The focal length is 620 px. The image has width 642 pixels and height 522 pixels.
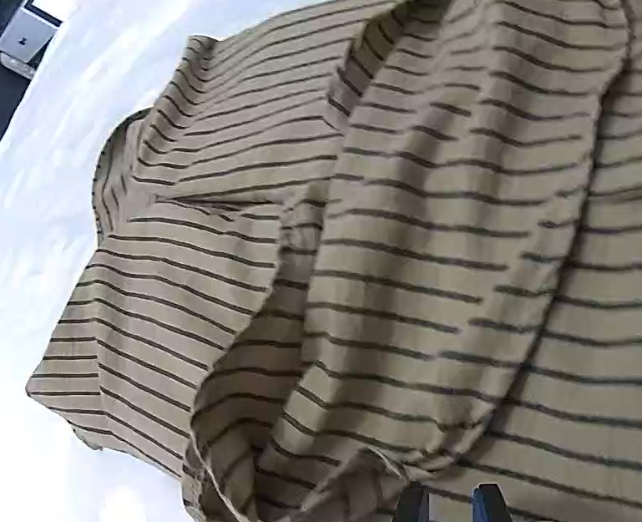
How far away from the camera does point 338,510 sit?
18.5 cm

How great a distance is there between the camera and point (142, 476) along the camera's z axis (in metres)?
0.34

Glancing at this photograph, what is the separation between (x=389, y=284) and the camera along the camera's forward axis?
0.657ft

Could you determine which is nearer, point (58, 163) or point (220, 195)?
point (220, 195)

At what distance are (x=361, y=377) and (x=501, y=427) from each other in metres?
0.05

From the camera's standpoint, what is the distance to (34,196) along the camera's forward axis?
2.699 feet

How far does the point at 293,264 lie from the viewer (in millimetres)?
219

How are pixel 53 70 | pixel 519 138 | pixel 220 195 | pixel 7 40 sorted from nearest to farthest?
pixel 519 138, pixel 220 195, pixel 53 70, pixel 7 40

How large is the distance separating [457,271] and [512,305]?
2.2 centimetres

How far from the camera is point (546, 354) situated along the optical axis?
0.556 ft

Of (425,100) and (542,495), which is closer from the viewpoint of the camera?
(542,495)

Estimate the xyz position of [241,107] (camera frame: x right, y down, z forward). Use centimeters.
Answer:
(-5.0, -9.2, 36.8)

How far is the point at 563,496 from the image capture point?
15.0cm

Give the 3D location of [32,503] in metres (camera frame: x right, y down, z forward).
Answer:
(-0.251, 0.187, 0.455)

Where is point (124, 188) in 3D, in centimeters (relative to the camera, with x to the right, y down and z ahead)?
(-14.5, -5.5, 44.1)

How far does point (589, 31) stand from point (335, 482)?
17.8cm

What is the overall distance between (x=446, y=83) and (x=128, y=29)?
74.8 cm

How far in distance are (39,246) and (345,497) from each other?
0.62m

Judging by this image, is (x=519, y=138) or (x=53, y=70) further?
(x=53, y=70)

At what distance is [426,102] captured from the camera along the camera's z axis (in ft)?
0.70

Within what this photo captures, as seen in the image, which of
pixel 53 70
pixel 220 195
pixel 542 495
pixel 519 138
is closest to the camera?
pixel 542 495

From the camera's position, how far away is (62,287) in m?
0.57

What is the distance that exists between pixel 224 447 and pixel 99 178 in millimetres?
352
